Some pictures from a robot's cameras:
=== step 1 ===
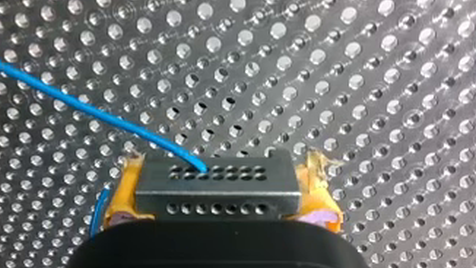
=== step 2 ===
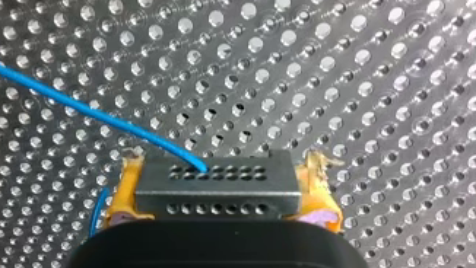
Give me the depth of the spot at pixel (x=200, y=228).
about 0.083 metres
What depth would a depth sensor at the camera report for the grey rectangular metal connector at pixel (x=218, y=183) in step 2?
about 0.118 metres
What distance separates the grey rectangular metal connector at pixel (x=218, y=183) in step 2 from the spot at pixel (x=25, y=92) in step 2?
about 0.251 metres
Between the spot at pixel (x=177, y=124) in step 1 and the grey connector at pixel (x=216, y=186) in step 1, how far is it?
about 0.192 metres
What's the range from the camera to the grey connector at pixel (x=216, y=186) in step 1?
about 0.117 metres
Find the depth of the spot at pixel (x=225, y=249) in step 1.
about 0.078 metres
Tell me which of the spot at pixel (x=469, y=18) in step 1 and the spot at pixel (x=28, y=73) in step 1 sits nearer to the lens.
the spot at pixel (x=469, y=18) in step 1
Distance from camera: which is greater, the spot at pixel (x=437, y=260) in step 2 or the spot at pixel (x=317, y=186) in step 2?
the spot at pixel (x=437, y=260) in step 2
